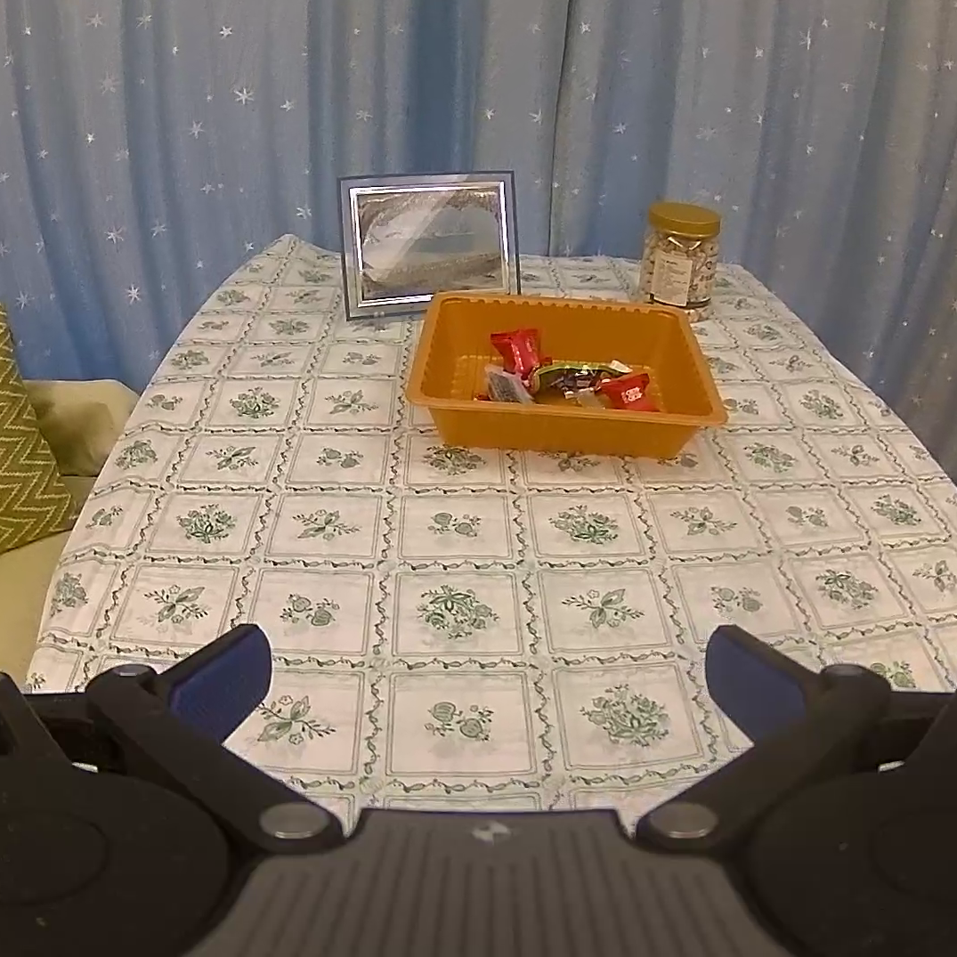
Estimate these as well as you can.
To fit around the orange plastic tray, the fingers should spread 10.6 in.
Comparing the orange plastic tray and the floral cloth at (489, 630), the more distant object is the orange plastic tray.
